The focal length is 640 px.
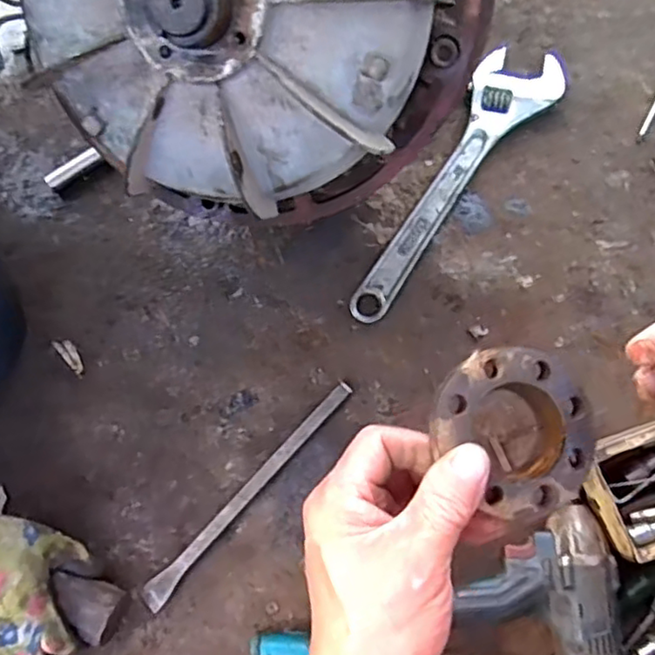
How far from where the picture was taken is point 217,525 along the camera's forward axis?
0.618m

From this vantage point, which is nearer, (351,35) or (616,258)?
(351,35)

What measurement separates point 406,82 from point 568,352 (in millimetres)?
374

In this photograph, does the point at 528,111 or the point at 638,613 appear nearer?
the point at 638,613

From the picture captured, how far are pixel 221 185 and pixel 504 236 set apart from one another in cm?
37.7

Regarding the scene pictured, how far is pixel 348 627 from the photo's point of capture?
25.7 cm

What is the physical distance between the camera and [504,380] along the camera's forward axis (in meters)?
0.300

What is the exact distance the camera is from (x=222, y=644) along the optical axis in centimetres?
60.5

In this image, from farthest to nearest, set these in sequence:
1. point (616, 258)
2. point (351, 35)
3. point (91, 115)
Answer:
point (616, 258) → point (91, 115) → point (351, 35)

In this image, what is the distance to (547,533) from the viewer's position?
0.579 meters

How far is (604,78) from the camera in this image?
2.427 ft

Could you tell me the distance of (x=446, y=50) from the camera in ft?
1.422

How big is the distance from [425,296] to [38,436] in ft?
1.421

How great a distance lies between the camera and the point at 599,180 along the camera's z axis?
27.70 inches

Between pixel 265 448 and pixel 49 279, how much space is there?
308 mm

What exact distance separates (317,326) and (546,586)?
329 millimetres

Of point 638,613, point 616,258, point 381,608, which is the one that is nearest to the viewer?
point 381,608

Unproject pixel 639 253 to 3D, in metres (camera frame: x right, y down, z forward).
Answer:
(0.335, -0.079, 0.685)

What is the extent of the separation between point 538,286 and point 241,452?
35.5cm

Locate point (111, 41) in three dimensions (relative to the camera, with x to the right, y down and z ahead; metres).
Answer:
(-0.127, -0.168, 0.376)

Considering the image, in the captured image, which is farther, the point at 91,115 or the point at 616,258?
the point at 616,258

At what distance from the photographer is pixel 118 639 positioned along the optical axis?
1.988 feet

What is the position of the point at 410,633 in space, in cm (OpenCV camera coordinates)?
(3.3, 12.2, 25.4)
